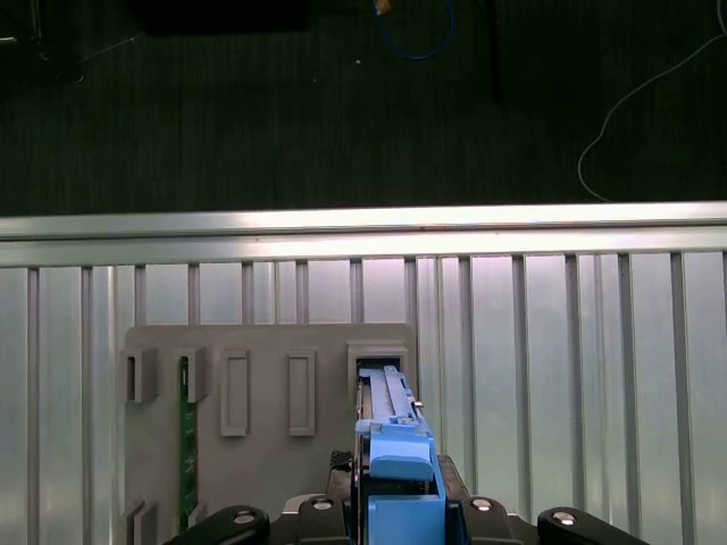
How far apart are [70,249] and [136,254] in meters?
0.05

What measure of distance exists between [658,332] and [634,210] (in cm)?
9.2

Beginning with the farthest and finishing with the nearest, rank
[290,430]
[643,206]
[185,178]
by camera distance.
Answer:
[185,178] → [643,206] → [290,430]

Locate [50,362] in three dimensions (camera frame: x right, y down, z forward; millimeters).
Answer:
(-229, 62, 324)

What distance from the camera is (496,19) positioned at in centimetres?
119.4

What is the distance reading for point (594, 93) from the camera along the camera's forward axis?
1.20 metres

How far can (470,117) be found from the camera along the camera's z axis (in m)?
1.19

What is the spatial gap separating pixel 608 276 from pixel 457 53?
1.05m

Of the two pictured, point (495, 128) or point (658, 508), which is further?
point (495, 128)

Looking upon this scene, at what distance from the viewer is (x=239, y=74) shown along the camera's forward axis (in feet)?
3.88

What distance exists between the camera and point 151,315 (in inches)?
12.83

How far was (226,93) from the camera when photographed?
1180 millimetres

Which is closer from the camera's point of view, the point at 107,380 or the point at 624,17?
the point at 107,380

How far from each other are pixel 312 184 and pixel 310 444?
0.94 meters

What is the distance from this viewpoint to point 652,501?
0.33 m

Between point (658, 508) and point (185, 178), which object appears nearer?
point (658, 508)

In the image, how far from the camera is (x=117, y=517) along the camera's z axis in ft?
1.06

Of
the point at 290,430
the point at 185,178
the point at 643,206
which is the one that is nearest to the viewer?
the point at 290,430

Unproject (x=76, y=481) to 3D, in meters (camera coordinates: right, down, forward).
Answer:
(-0.209, 0.148, 0.322)

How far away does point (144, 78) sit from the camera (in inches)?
46.36

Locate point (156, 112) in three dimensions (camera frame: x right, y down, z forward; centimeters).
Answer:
(-54.8, -43.7, 117.6)

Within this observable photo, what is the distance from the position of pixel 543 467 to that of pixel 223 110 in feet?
3.76

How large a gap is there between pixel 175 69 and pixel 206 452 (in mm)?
1164
